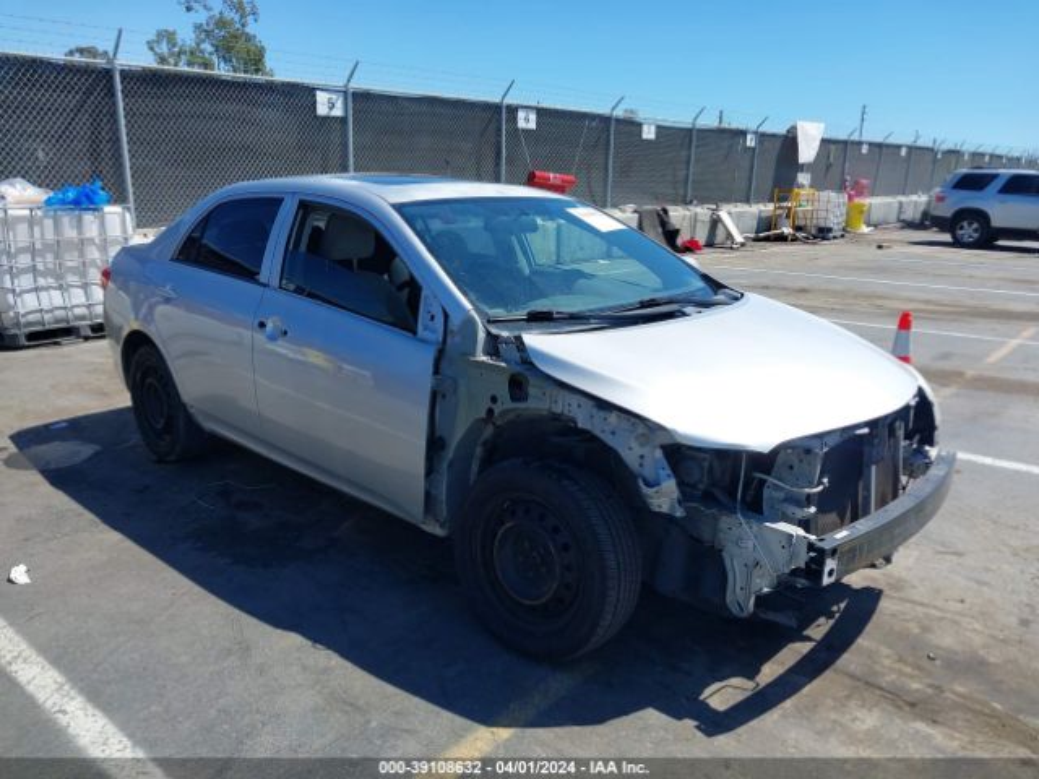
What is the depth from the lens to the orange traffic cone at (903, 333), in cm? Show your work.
Edges: (904, 310), (903, 362)
True span across the line of sight: about 29.7 cm
Span in the image = sqrt((904 - 903)^2 + (362 - 310)^2) = 52 px
Focal length: about 870 px
Distance from the camera = focal length * true span / span in the image = 870 * 29.7 / 52 = 496.9 cm
